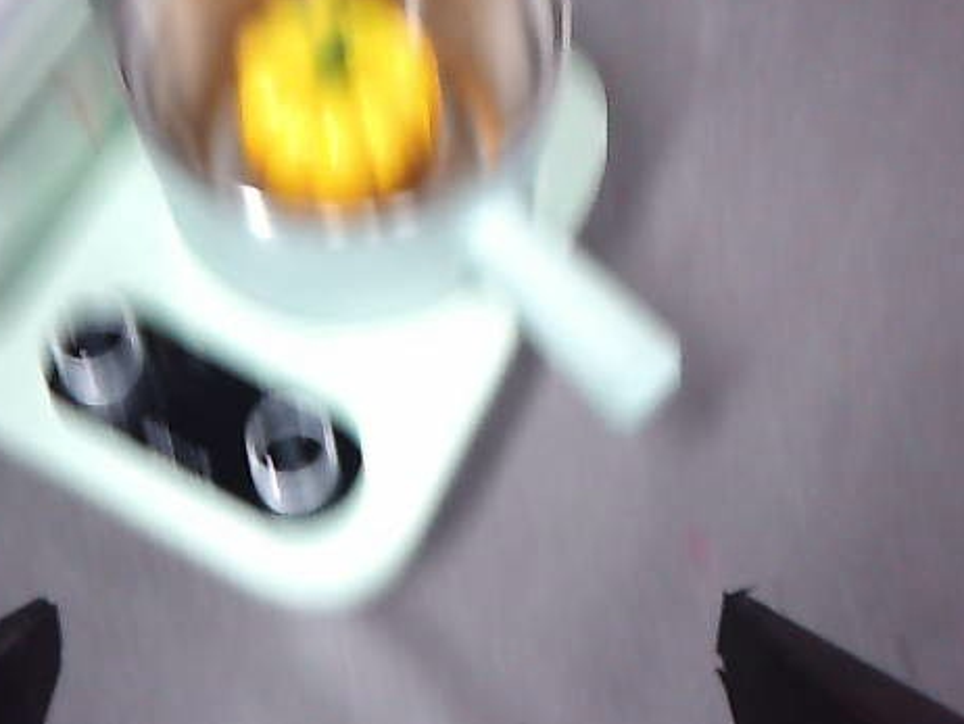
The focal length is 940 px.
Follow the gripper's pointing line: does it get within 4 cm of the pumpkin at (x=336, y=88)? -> no
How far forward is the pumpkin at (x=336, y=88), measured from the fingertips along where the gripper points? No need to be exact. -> Around 27 cm forward.
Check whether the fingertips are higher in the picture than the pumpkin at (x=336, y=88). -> No.
